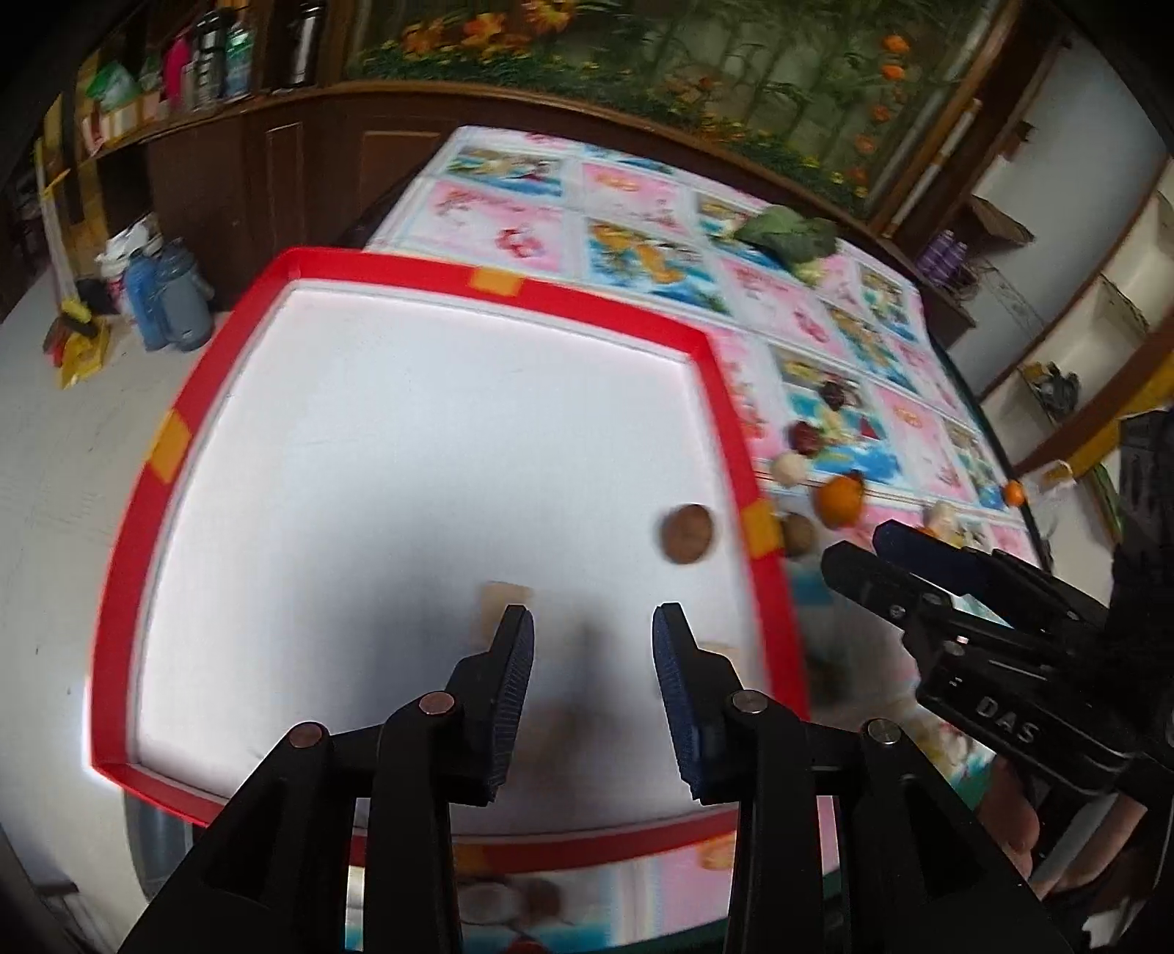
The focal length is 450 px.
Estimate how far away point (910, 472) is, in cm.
33.7
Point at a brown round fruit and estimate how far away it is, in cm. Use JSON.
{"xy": [687, 531], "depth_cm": 19.0}
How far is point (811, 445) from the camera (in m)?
0.28
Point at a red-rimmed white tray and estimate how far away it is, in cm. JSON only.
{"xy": [389, 435], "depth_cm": 18.3}
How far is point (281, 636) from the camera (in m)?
0.13
